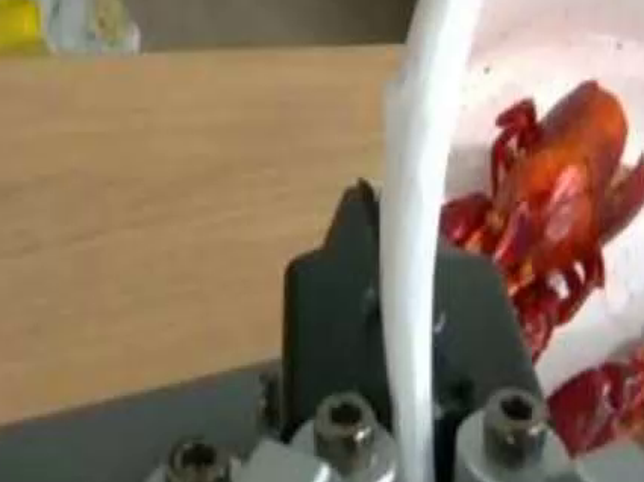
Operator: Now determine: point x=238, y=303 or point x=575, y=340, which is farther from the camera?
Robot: point x=238, y=303
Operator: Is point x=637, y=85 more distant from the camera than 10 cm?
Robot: yes
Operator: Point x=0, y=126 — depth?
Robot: 58.2 cm
